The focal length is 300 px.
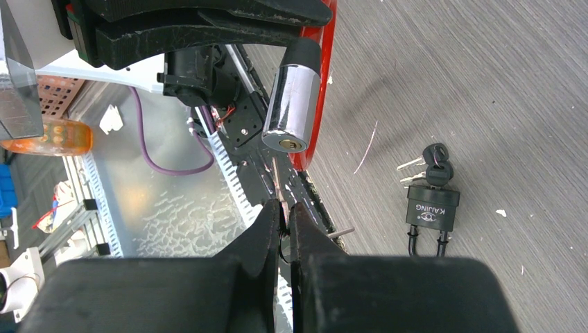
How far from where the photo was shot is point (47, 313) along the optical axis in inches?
1.20

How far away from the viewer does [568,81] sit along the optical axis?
1.040 ft

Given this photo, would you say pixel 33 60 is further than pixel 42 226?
No

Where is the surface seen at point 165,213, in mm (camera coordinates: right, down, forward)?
(-251, 86, 600)

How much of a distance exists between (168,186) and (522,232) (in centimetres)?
57.1

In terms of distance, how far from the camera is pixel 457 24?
36.9 cm

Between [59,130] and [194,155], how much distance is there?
1.149 ft

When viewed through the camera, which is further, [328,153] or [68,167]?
[68,167]

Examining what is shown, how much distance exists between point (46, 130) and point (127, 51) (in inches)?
26.50

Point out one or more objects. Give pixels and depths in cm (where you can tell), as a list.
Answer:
- keyhole (288, 144): 15.2 cm
- key (275, 177)

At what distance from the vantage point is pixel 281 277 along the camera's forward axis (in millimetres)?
118

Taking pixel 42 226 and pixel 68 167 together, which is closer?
pixel 68 167

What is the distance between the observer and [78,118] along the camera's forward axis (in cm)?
77.3

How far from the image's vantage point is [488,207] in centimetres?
34.6

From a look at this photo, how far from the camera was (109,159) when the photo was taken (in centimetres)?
70.1

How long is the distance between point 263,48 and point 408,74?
0.803 feet

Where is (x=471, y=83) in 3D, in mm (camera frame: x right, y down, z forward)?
(219, -105, 359)

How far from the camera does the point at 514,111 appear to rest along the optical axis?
0.338 m
